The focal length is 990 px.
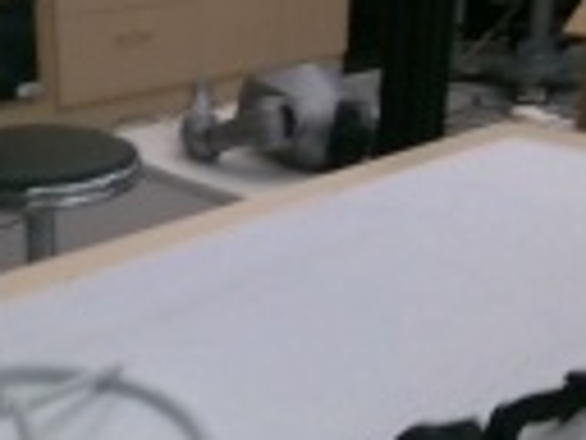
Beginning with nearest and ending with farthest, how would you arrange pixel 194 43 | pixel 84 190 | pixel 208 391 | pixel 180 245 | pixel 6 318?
pixel 208 391 → pixel 6 318 → pixel 180 245 → pixel 84 190 → pixel 194 43

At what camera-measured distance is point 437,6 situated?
1.555 m

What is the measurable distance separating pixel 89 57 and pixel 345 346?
267.3 cm

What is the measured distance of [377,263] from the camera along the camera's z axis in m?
0.518

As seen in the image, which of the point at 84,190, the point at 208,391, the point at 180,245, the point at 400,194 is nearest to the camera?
the point at 208,391

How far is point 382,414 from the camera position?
38.0 cm

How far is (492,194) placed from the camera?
62.9 centimetres

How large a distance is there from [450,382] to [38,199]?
1014 mm

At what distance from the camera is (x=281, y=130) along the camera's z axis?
2.529m

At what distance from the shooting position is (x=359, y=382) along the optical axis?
1.318 feet

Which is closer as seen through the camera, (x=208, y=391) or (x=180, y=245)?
(x=208, y=391)

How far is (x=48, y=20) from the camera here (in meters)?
2.835

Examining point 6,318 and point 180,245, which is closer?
point 6,318

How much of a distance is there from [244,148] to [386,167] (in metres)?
1.935

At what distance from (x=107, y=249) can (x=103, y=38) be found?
8.256ft

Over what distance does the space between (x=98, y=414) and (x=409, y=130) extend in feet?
4.158

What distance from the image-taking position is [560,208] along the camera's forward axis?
60.8 centimetres

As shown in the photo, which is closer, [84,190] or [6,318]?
[6,318]

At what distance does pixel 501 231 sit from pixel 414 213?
0.052 metres

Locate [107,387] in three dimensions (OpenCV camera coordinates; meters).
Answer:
(-0.074, 0.066, 0.385)

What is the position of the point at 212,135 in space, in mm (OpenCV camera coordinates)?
(-219, -224, 2637)

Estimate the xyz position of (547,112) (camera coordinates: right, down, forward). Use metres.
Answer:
(0.781, -0.337, 3.286)

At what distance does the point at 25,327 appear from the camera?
43.3cm
